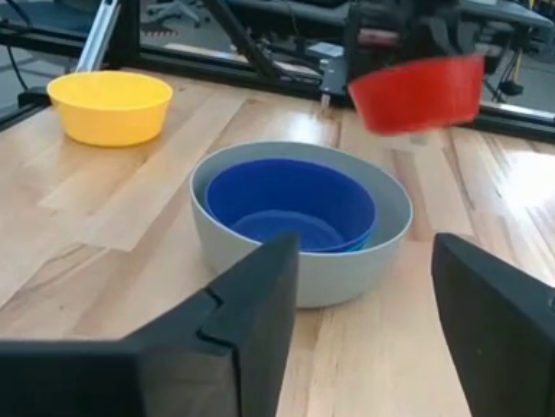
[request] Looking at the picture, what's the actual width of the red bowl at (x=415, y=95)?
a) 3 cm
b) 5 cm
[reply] b
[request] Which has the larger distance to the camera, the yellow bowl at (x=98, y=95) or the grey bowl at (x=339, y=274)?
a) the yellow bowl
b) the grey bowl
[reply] a
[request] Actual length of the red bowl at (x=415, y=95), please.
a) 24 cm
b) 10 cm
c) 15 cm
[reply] b
